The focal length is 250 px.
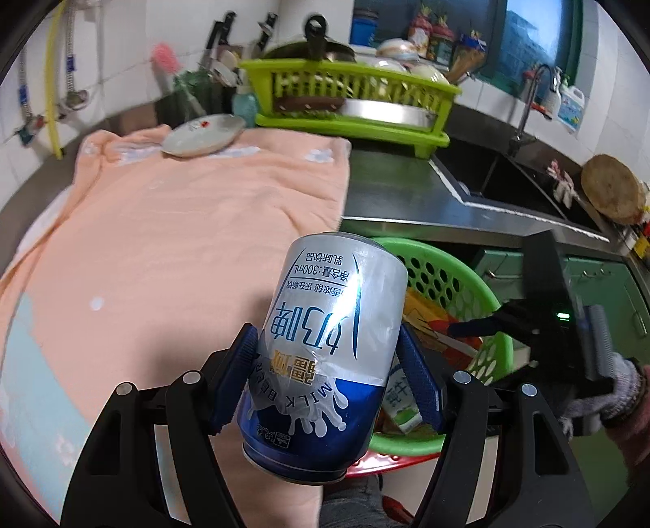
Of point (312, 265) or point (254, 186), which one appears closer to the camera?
point (312, 265)

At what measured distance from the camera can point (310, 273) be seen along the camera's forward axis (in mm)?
104

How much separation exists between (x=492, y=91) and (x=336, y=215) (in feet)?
2.635

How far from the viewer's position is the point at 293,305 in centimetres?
10.0

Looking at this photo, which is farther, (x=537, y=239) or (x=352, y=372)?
(x=537, y=239)

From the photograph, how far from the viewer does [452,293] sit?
0.333m

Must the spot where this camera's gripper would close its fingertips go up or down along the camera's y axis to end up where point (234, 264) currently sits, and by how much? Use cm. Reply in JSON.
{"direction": "up", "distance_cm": 3.3}

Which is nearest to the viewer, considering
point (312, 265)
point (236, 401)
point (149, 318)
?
point (236, 401)

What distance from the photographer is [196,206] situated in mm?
288

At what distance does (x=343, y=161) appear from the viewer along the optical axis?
0.368m

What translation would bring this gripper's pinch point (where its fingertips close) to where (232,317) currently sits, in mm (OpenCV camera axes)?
(-79, 11, 65)

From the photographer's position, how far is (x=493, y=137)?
0.663 meters

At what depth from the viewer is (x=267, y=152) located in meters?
0.383

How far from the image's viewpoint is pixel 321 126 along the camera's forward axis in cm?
40.2

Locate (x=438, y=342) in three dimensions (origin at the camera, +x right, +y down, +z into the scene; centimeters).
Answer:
(13.3, 9.6, 26.8)

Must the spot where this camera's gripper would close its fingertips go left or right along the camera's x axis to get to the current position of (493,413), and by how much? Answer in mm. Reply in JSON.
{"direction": "right", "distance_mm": 56}

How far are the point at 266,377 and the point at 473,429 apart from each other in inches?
3.00

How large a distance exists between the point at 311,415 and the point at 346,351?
0.028m

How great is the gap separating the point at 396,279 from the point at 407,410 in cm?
23.0

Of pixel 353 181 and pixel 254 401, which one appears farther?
pixel 353 181

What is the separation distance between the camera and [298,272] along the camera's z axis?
10.7 cm

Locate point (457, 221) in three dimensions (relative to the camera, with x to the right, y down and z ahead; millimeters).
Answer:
(195, -62, 337)

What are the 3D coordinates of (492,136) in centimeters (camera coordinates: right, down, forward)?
(58.8, -44.7, 66.1)

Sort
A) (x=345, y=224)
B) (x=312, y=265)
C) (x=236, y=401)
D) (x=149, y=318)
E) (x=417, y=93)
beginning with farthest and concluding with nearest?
1. (x=417, y=93)
2. (x=345, y=224)
3. (x=149, y=318)
4. (x=312, y=265)
5. (x=236, y=401)

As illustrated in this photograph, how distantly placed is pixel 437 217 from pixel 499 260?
0.180m

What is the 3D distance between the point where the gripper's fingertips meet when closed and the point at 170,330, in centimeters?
14.5

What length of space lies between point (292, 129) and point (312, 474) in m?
0.473
